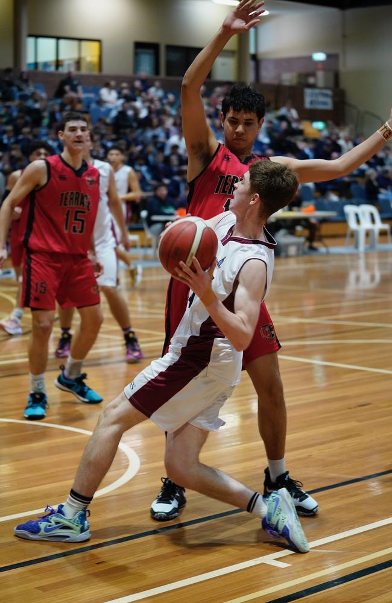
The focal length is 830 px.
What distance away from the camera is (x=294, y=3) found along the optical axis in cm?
2753

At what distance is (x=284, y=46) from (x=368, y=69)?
3.45 metres

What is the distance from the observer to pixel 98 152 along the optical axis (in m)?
18.0

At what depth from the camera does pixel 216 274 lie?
3.06 m

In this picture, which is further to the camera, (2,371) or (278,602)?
(2,371)

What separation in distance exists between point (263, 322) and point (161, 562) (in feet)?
3.48

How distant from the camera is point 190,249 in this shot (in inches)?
103

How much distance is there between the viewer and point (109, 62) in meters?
26.0

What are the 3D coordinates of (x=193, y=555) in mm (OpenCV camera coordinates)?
(-8, 921, 3018)

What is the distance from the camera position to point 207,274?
8.71 feet

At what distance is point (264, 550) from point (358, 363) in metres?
3.76

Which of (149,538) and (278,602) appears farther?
(149,538)

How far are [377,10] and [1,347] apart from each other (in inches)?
963

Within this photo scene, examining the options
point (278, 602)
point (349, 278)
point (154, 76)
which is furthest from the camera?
point (154, 76)

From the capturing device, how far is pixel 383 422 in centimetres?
487

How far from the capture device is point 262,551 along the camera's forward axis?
306 centimetres

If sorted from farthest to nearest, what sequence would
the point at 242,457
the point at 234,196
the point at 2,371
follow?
the point at 2,371
the point at 242,457
the point at 234,196

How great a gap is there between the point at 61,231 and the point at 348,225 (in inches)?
622

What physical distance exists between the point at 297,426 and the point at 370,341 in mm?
3020

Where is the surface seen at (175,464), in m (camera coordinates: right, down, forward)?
(-0.07, 0.60, 3.07)

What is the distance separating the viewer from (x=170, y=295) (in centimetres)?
347

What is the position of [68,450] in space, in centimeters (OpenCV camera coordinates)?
(-68, 79, 440)
